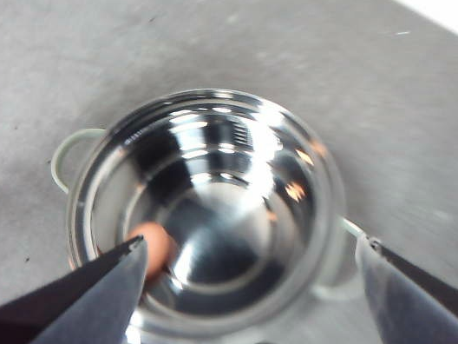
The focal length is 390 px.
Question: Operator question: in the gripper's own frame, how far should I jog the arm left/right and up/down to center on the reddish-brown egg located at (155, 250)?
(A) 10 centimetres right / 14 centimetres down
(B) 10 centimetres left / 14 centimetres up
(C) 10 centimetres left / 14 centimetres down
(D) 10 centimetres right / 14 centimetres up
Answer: C

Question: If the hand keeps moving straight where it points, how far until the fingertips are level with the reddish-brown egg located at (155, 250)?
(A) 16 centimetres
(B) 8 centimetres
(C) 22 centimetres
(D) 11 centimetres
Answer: C

